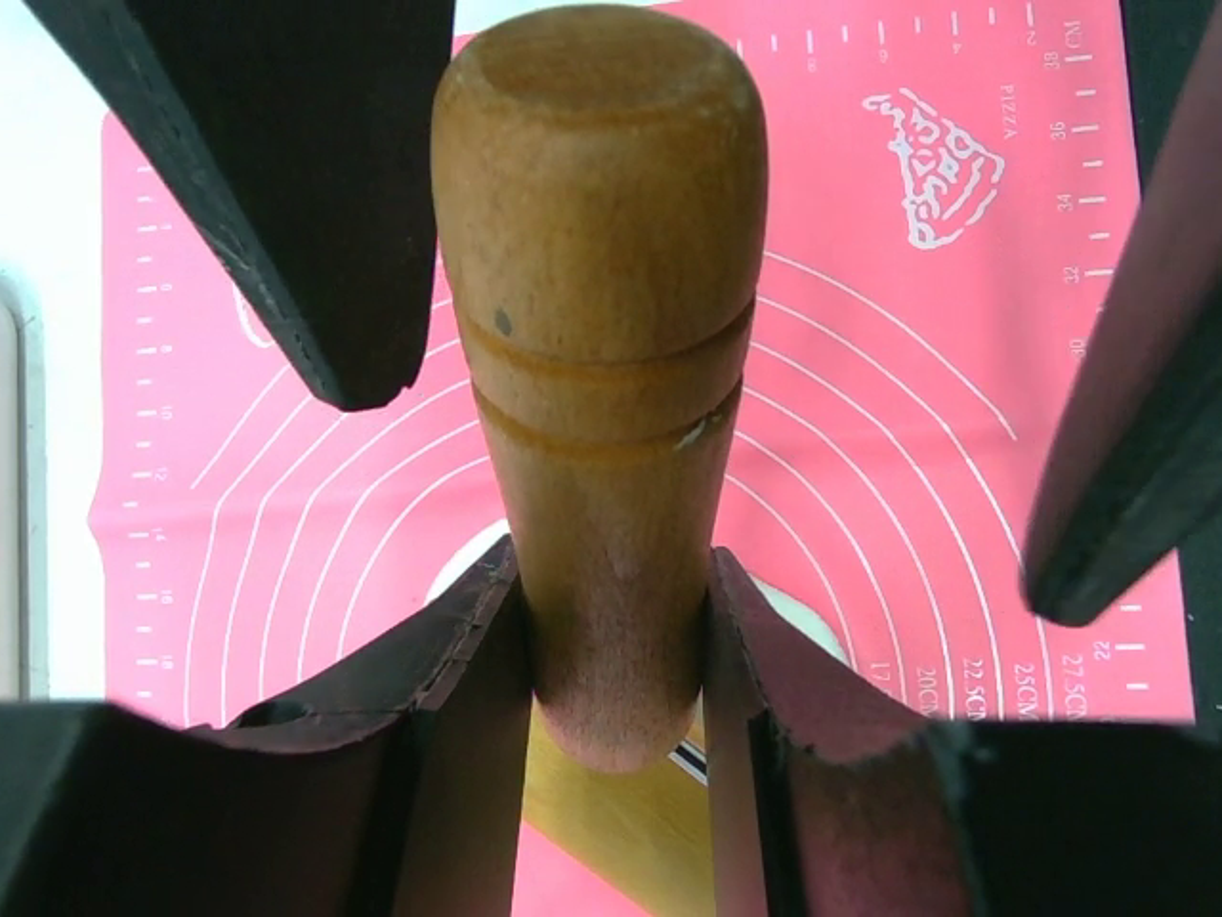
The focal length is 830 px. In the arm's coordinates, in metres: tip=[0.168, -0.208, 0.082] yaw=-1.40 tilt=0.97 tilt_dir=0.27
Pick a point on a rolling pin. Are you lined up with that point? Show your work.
Rolling pin: at (600, 119)
Going straight down, the gripper lands at: (620, 562)
Gap right in the image ≈ 0.015 m, ignoring height (the point only appears left of the landing spot because of the viewpoint)
Gap up in the image ≈ 0.035 m
Image right, in the arm's axes = (cos(yaw), sin(yaw)) = (cos(-1.40), sin(-1.40)) = (0.170, -0.985)
Image up, in the arm's axes = (-sin(yaw), cos(yaw)) = (0.985, 0.170)
Move = gap right * image right + gap up * image up = 0.015 * (0.170, -0.985) + 0.035 * (0.985, 0.170) = (0.037, -0.009) m
New position = tip + move = (0.168, -0.208) + (0.037, -0.009) = (0.205, -0.217) m
Length of the move = sqrt(0.037^2 + (-0.009)^2) = 0.038 m
Lined up (within 0.02 m)? 0.038 >= 0.02, so no
